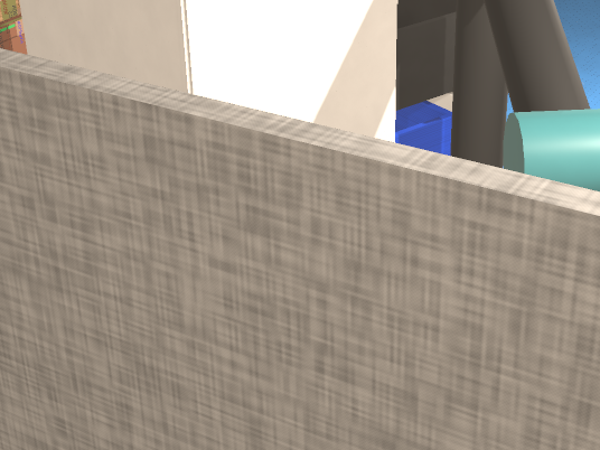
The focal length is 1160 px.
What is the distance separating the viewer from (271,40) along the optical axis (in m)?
1.202

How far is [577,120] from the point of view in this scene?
2.921 feet

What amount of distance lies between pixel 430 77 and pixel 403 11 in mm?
227

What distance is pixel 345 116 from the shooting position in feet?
4.285

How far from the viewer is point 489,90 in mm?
1242

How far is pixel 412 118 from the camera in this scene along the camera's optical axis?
150.0 centimetres

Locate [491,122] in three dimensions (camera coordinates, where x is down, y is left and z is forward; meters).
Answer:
(-0.112, -0.209, 1.263)

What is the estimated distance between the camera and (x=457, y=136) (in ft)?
4.216

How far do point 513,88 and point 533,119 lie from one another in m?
0.082

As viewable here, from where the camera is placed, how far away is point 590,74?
2.158 metres

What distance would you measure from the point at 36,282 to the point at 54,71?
0.137 metres

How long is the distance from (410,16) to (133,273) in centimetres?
101.9

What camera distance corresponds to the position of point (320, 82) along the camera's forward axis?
4.147ft

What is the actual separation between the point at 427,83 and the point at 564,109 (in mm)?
481

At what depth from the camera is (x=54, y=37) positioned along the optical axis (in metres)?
1.395

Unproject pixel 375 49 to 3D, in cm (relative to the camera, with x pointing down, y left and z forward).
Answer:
(-19.5, -8.4, 129.5)

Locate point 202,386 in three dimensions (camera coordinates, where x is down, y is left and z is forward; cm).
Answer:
(8.9, 5.4, 64.1)
